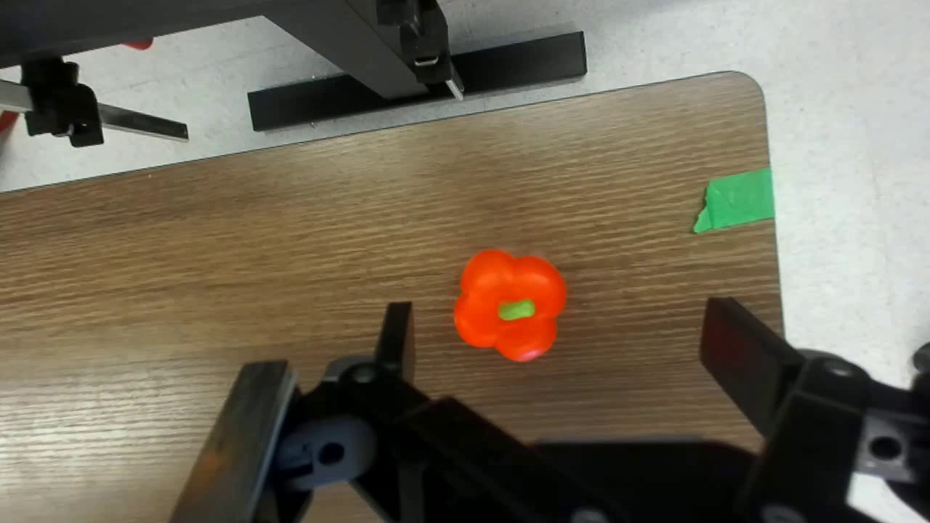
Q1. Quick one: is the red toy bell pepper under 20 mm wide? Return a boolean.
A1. False

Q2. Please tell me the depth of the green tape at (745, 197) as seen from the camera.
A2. About 269 mm

